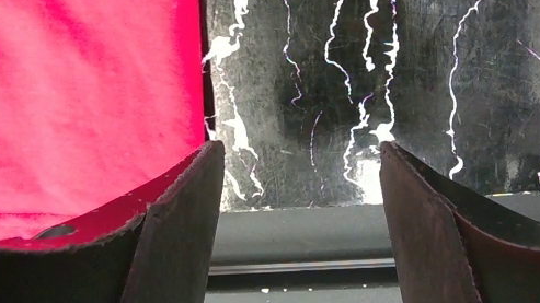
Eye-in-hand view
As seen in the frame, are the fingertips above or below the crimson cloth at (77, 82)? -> Below
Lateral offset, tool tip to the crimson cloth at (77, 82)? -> Left 9.8 centimeters
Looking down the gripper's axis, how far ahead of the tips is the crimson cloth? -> About 4.5 centimeters
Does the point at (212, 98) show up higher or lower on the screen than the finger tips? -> Higher
